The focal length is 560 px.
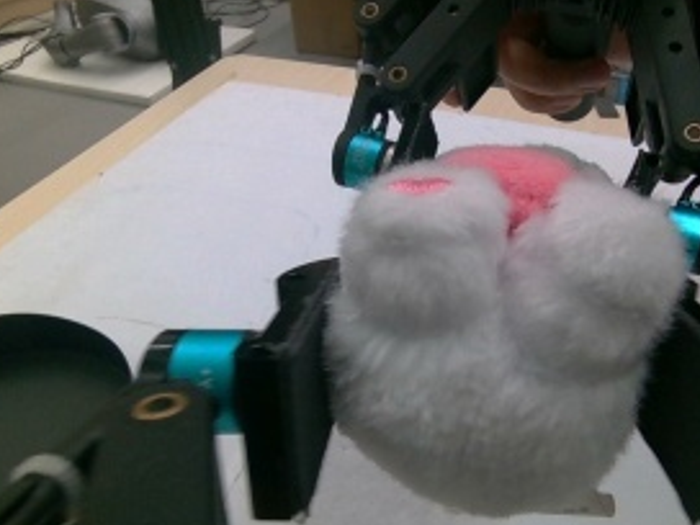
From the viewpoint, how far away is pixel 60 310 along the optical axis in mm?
366

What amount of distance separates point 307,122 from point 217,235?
0.175 metres

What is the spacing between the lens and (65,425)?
0.300 metres

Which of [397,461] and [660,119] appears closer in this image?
[397,461]

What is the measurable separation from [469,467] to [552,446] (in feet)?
0.040

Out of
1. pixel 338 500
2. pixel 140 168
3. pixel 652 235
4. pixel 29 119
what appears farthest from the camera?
pixel 29 119

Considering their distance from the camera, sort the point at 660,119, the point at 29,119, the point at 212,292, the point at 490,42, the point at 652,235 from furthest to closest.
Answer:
the point at 29,119 > the point at 212,292 > the point at 490,42 > the point at 660,119 > the point at 652,235

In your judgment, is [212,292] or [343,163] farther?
[212,292]

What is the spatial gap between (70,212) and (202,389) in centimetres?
42.0

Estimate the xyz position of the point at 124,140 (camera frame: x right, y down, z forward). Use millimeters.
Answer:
(-212, -117, 568)

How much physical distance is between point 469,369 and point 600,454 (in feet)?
0.082

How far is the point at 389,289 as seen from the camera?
74mm

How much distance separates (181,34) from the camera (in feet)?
4.385

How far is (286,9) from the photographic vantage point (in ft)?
9.016

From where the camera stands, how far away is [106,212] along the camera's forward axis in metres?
0.443

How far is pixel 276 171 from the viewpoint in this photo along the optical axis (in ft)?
1.553

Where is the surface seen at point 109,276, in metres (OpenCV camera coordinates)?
(-0.155, 0.010, 0.387)

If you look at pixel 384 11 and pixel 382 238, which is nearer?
pixel 382 238

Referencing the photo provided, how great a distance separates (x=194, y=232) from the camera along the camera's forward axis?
416 mm

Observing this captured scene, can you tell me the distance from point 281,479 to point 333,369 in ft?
0.054

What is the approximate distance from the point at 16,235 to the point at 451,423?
45.4cm

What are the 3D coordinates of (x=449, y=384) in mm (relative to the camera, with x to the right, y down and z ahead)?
(13, 17, 74)

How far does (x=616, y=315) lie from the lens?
6.8 centimetres
